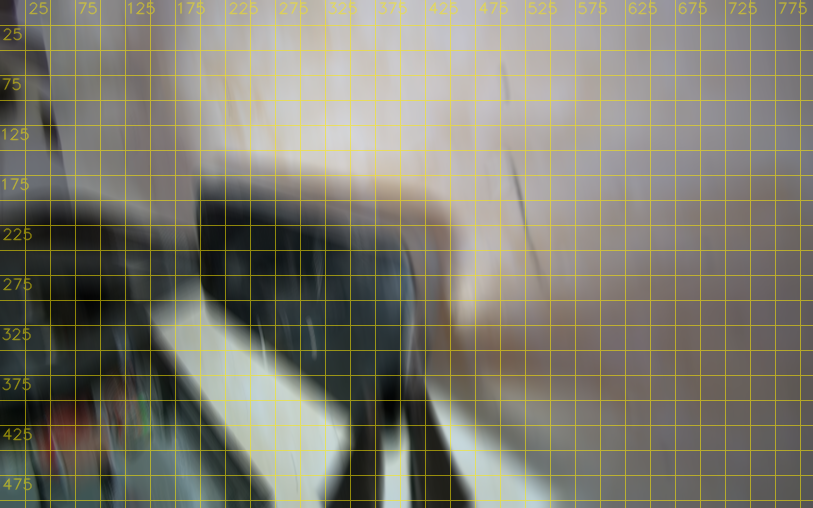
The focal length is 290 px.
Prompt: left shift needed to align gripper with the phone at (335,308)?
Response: yes

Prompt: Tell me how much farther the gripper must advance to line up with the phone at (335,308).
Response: 21 mm.

